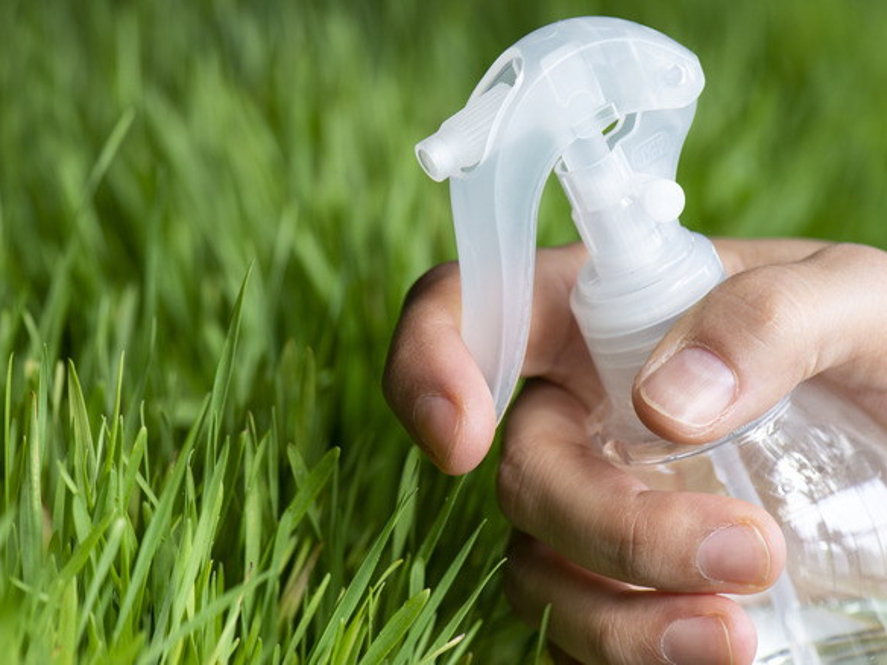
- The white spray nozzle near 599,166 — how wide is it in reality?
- 1.9 inches
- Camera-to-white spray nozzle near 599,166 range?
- 10.4 inches
